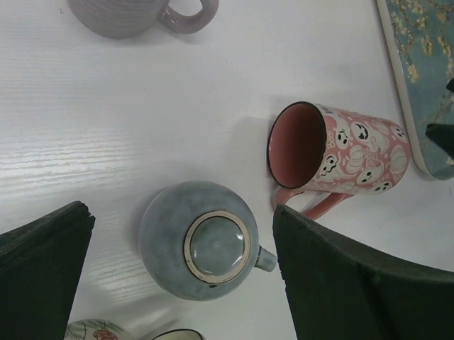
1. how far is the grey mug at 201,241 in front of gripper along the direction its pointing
Looks like 2.0 cm.
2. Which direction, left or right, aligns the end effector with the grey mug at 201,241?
Should be right.
